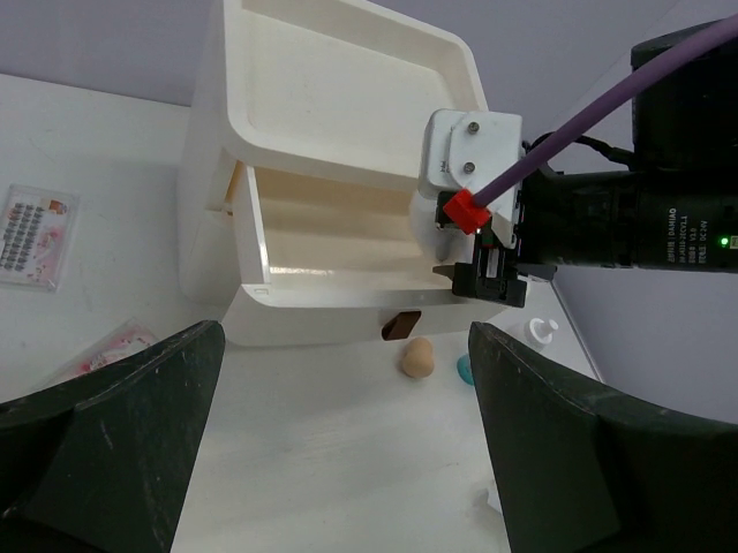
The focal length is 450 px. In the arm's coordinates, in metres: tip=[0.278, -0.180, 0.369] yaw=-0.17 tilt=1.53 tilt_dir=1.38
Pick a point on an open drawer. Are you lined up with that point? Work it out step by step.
Open drawer: pixel (334, 309)
Spot straight below the gripper: (174, 506)
Error right in the image ≈ 0.049 m
Error up in the image ≈ 0.095 m
Image right, in the arm's axes = (cos(yaw), sin(yaw)) = (cos(-0.17), sin(-0.17)) = (0.986, -0.169)
Image up, in the arm's axes = (-sin(yaw), cos(yaw)) = (0.169, 0.986)
Move = error right × image right + error up × image up = 0.049 × (0.986, -0.169) + 0.095 × (0.169, 0.986) = (0.064, 0.085) m
Target = tip + move = (0.278, -0.180) + (0.064, 0.085) = (0.342, -0.095) m
Length of the move = √(0.064² + 0.085²) = 0.106 m
Lined up (within 0.02 m)? 0.106 ≥ 0.02, so no
